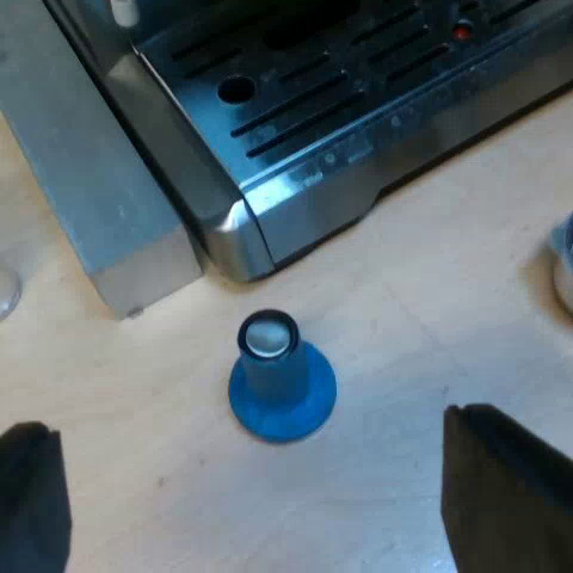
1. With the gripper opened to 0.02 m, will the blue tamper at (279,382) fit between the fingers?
No
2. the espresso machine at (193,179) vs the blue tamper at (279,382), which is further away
The espresso machine.
